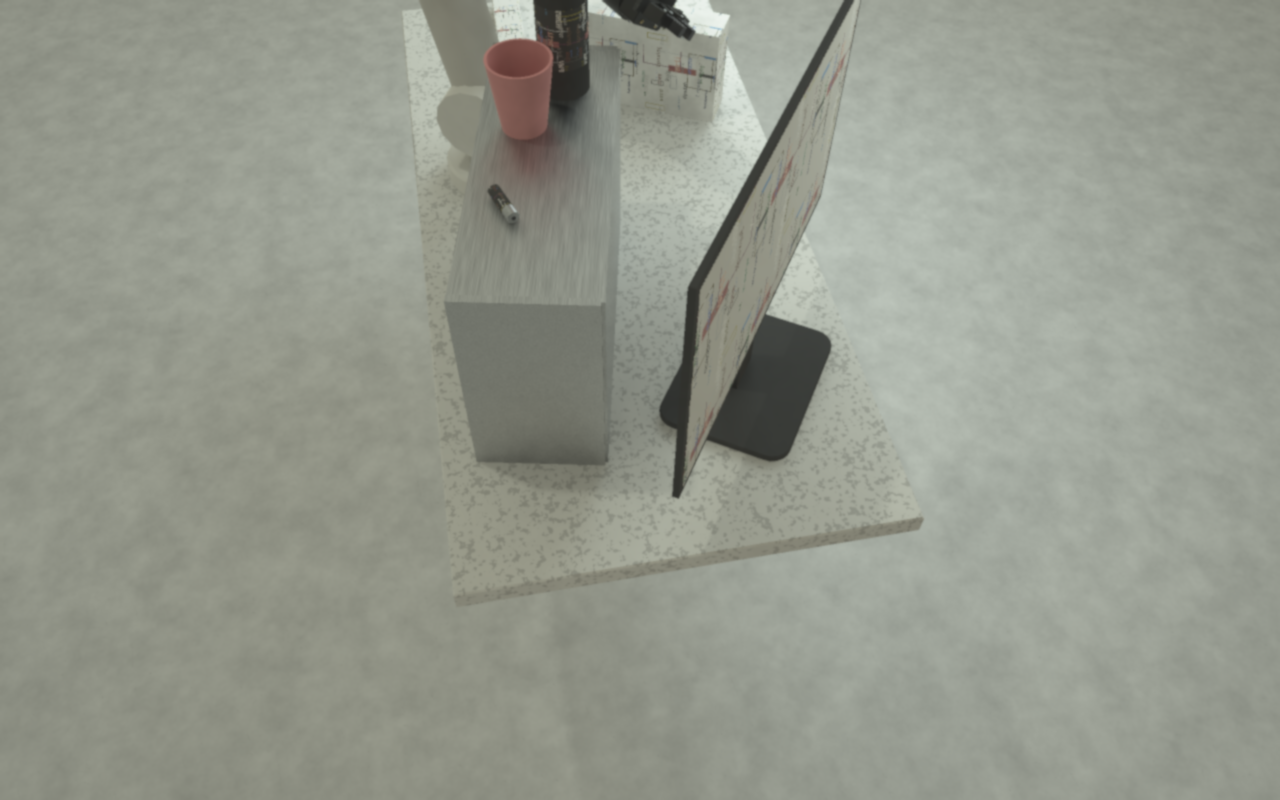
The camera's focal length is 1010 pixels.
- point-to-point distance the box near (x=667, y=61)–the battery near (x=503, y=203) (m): 0.61
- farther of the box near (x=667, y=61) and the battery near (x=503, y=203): box
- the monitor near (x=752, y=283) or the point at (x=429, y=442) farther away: point at (x=429, y=442)
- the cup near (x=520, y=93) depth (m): 1.08
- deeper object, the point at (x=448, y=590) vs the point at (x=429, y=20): point at (x=448, y=590)
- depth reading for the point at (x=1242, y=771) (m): 1.62
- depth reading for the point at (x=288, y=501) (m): 1.90
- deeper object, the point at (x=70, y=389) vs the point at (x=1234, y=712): point at (x=70, y=389)
